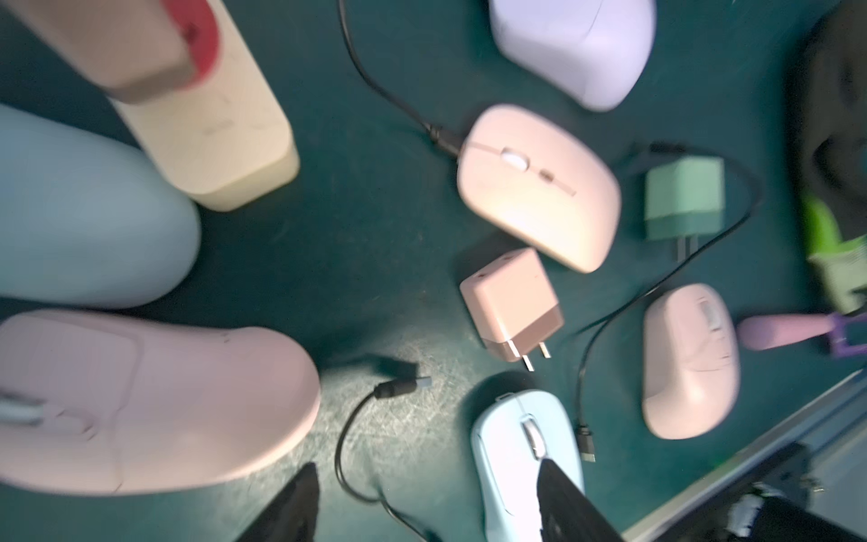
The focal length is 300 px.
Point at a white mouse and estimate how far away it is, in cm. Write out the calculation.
Position in the image: (691, 343)
Endpoints: (644, 361), (738, 361)
Span in pixels = 738 - 644 = 94 px
True span ~ 6.3 cm
Distance = focal length * true span / span in pixels = 300 * 6.3 / 94 = 20.1 cm
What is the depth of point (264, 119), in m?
0.11
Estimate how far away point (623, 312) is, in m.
0.21
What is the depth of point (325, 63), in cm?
14.2
